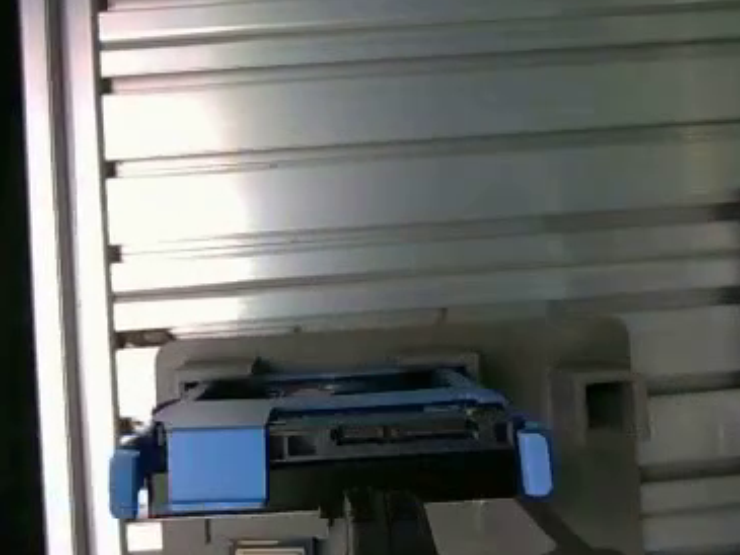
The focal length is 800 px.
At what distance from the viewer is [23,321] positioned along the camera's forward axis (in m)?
1.173

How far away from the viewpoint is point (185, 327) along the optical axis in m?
0.373

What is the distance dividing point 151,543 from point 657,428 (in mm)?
240

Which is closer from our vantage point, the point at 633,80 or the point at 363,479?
the point at 363,479

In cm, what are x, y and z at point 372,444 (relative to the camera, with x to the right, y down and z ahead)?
(0.0, 4.5, 22.1)

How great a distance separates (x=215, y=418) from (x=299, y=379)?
11.3 cm

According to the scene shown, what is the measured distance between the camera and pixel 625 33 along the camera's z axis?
0.384m

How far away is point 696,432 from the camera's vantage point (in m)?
0.387

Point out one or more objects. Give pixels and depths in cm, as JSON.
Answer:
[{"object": "grey holder", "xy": [497, 363], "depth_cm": 37.6}, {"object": "desk", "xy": [394, 27], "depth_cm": 37.6}, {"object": "disk", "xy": [331, 440], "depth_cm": 22.0}]

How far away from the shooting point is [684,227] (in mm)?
386

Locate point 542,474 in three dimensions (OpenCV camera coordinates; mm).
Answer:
(44, 51, 213)

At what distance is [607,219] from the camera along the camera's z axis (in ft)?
1.259

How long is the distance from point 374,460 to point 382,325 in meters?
0.159

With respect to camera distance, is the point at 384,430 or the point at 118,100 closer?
the point at 384,430

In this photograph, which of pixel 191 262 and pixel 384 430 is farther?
pixel 191 262

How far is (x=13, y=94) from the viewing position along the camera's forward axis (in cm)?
117.2

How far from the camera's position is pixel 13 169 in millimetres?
1172

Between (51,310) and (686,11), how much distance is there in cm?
33.4
